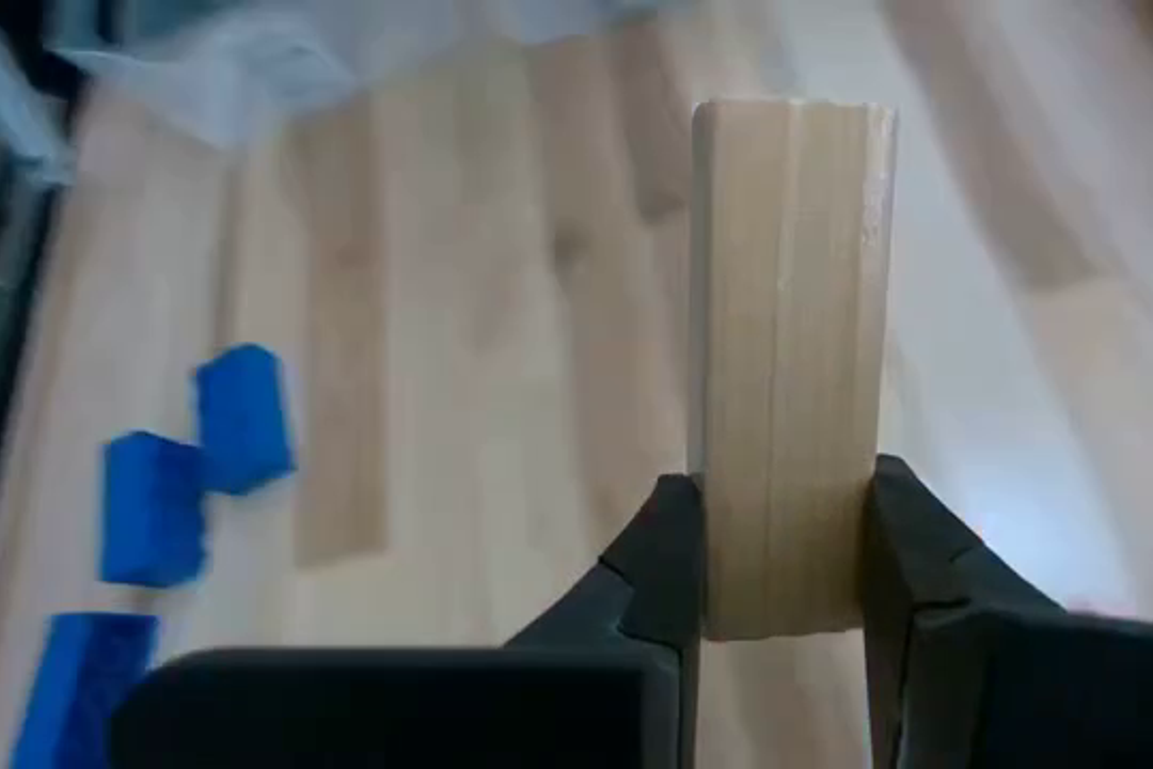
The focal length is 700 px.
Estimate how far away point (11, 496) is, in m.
0.354
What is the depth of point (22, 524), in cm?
34.6
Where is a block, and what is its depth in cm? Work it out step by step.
Pixel: (242, 424)
Opposite edges: (232, 348), (251, 490)
Span in the image = √((251 − 232)² + (490 − 348)²) = 143 px
Actual span ≈ 6.7 cm
Distance from the camera = focal length × actual span / span in the image = 700 × 6.7 / 143 = 32.8 cm
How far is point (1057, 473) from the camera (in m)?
0.229
